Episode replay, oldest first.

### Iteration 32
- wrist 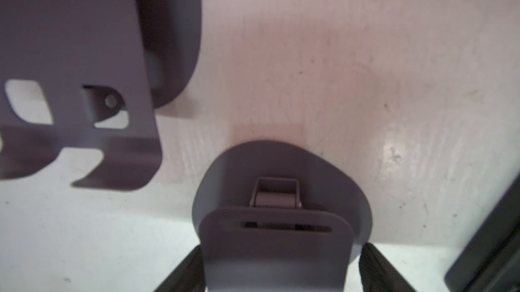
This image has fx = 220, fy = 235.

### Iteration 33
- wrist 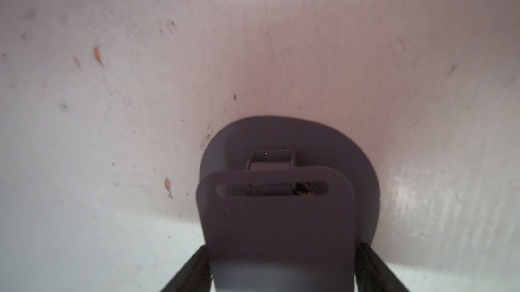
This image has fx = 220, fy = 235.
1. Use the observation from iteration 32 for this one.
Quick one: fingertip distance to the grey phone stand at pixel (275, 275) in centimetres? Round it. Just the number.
1
